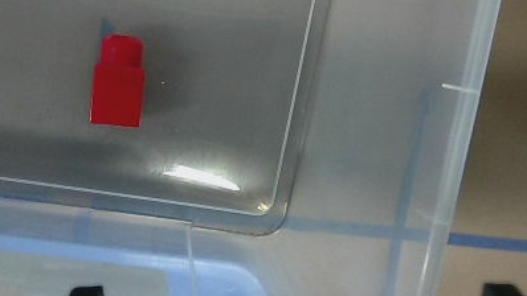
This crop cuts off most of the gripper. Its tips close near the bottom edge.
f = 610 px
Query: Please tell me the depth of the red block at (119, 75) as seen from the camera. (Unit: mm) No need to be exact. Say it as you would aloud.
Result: three hundred eighty-two millimetres
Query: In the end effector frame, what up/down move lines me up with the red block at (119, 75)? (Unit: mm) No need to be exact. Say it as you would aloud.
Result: thirty-two millimetres up
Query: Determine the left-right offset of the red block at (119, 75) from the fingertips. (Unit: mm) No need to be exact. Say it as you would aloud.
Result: ninety-three millimetres left
